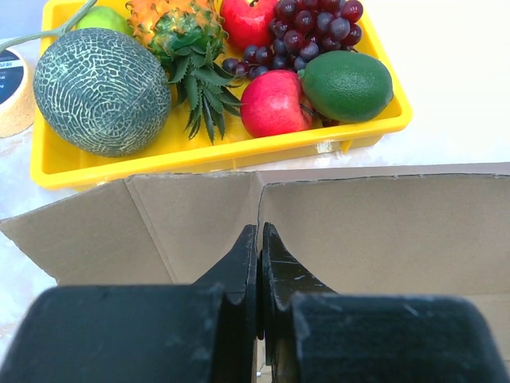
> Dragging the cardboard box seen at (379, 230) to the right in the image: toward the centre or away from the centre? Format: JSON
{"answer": "away from the centre"}
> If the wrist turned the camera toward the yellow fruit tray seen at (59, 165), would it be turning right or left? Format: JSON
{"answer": "left"}
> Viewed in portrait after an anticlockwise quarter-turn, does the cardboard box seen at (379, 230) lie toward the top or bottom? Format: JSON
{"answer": "top"}
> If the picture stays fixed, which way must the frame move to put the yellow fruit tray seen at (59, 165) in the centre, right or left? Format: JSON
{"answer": "left"}
